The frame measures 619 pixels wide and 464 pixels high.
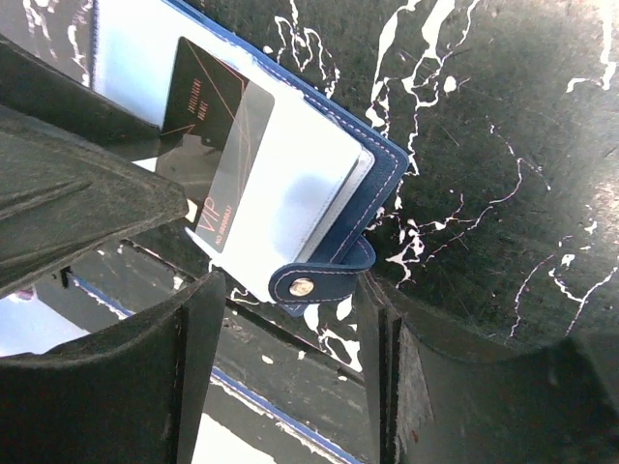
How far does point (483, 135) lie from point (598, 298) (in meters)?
0.070

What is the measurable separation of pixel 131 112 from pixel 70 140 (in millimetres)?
72

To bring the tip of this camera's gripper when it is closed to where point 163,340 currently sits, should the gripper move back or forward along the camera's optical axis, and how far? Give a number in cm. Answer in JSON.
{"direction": "back", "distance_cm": 6.6}

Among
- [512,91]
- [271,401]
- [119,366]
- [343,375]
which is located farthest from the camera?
[271,401]

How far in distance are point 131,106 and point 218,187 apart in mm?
64

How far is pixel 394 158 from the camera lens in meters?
0.144

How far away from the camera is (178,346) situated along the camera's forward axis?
9.2cm

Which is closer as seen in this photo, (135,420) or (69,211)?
(135,420)

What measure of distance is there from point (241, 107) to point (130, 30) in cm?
7.2

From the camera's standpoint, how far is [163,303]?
0.353 ft

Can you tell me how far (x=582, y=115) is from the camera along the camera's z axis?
0.114 metres

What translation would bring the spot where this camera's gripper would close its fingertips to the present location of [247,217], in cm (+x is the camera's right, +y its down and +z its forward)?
(-2.1, -2.5, 2.7)

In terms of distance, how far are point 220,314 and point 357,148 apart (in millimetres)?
80

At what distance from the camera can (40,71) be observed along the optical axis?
0.152 meters

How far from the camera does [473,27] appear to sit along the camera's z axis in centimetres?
11.7

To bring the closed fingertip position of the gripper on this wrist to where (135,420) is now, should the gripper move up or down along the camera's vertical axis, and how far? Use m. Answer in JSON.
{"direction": "down", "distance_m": 0.017}

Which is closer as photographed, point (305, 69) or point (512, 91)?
point (512, 91)

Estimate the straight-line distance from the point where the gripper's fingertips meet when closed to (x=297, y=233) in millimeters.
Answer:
25

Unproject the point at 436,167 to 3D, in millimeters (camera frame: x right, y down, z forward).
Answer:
(47, -25, 140)

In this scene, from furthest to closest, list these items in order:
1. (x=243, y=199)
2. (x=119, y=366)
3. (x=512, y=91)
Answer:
1. (x=243, y=199)
2. (x=512, y=91)
3. (x=119, y=366)

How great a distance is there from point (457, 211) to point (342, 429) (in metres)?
0.159

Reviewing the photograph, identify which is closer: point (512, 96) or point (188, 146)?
point (512, 96)

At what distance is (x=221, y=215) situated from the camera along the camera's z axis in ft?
0.603

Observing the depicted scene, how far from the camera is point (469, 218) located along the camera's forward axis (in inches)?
5.59

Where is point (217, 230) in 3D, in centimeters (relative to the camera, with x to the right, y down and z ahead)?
(-4.6, -0.3, 19.0)

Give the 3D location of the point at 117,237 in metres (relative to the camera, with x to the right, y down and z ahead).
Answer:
(-0.068, 0.001, 0.133)

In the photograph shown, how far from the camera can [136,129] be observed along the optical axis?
0.180 meters
